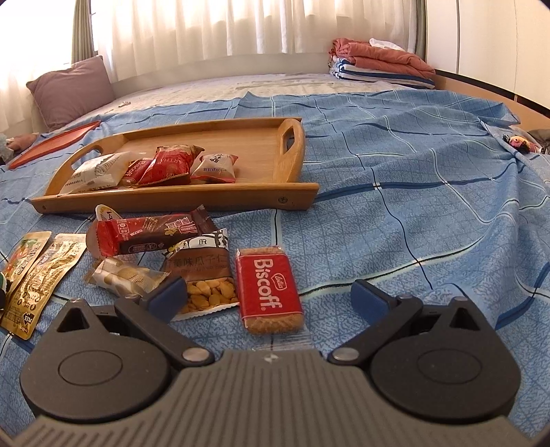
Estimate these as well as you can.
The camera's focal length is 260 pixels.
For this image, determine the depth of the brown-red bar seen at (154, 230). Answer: 178 millimetres
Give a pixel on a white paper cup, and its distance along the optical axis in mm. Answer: white paper cup not found
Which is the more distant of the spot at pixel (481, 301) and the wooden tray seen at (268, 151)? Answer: the wooden tray seen at (268, 151)
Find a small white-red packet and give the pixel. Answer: (215, 169)
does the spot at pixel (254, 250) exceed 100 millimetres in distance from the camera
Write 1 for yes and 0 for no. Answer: 1
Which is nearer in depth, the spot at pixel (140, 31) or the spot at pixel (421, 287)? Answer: the spot at pixel (421, 287)
